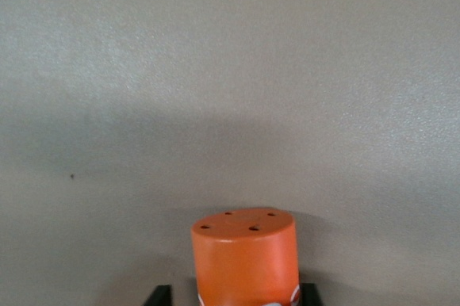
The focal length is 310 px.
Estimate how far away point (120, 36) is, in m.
0.145
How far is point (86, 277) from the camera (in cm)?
16.8
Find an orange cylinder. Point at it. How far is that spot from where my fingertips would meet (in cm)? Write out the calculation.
Where the fingertips would meet: at (236, 298), depth ≈ 16.4 cm
Orange cylinder: at (246, 254), depth ≈ 11.9 cm
Forward = object depth - fingertip depth = 11.9 - 16.4 = -4.5 cm
Right of the fingertips ≈ 0.6 cm
Down from the fingertips ≈ -3.4 cm
Total distance = √(forward² + right² + down²) = √((-4.5)² + 0.6² + (-3.4)²) = 5.7 cm
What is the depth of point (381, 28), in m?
0.136
